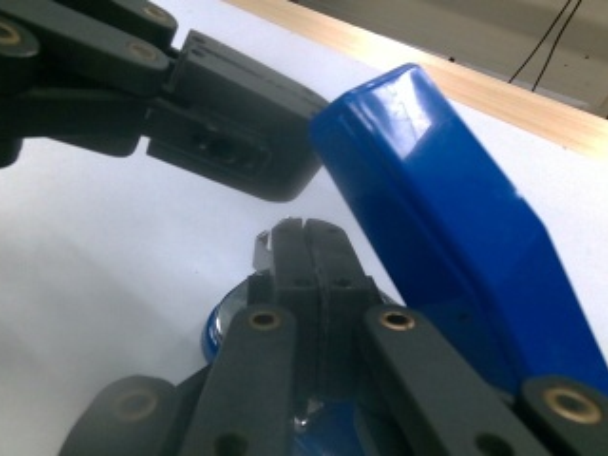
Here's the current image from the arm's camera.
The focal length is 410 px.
[INFO] measured depth of the spot at pixel (485, 86) (cm): 33.2
[INFO] the spot at pixel (407, 130) depth (from camera) (cm): 8.4
[INFO] the spot at pixel (369, 35) observed depth (cm): 37.8
[INFO] measured depth of the spot at pixel (474, 272) (cm): 7.4
[INFO] camera depth of the spot at pixel (325, 270) (cm): 7.5
[INFO] depth at the spot at pixel (97, 198) (cm): 17.7
